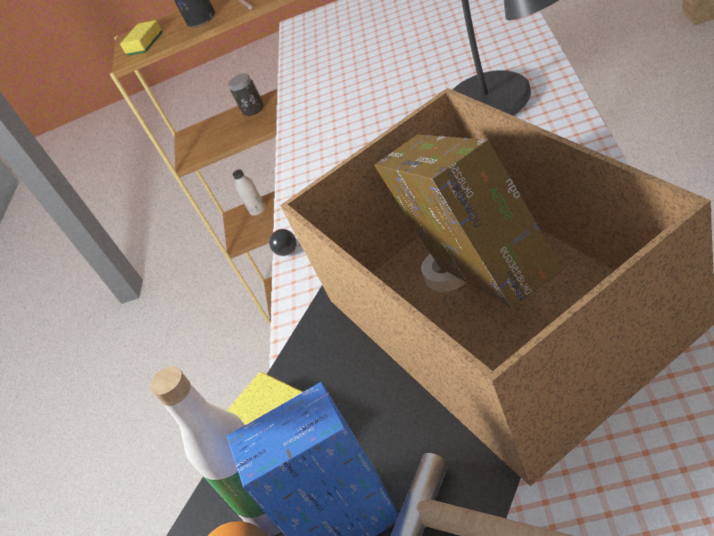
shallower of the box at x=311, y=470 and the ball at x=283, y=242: box
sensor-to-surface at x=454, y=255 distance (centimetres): 82
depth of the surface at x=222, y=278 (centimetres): 262
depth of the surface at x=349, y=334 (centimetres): 95
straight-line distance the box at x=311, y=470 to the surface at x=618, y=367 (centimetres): 30
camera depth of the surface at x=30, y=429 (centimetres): 241
